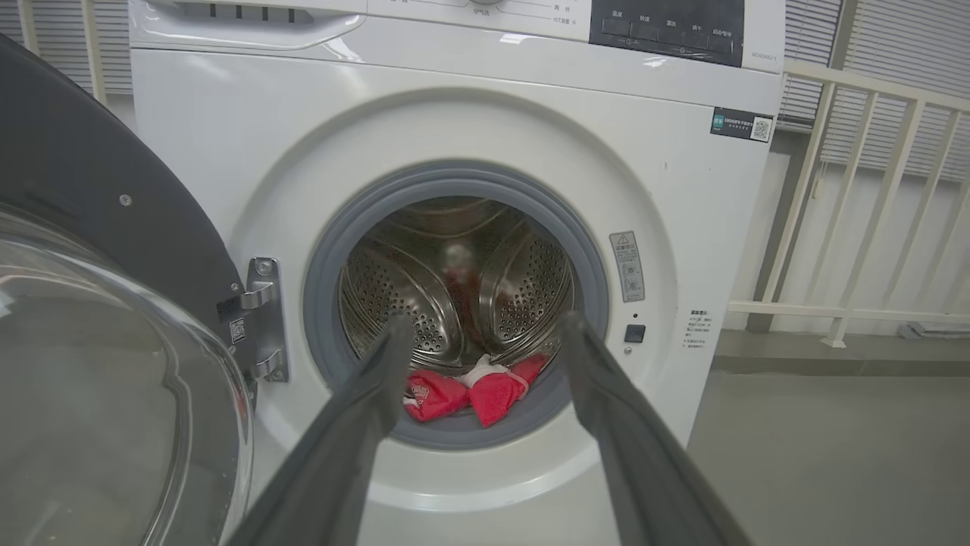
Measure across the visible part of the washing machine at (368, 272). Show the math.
Actual size ≈ 54.0 cm
Endpoints: (84, 272), (734, 272)
Apparent size = 734 − 84 = 650 px
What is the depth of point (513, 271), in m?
0.756
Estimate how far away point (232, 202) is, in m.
0.347
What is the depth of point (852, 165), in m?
1.214
